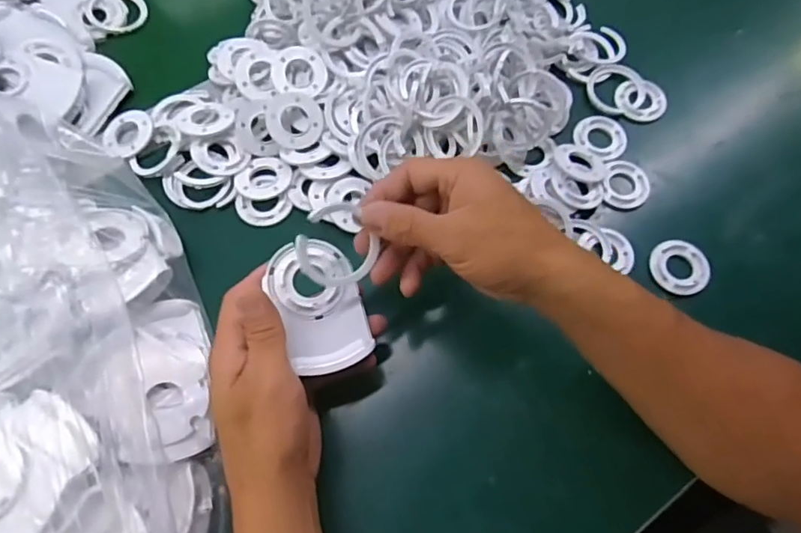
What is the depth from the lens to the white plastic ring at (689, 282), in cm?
42.3
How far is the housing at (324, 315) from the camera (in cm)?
35.3
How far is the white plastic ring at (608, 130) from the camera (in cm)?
46.8
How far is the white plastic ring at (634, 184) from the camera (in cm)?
45.0
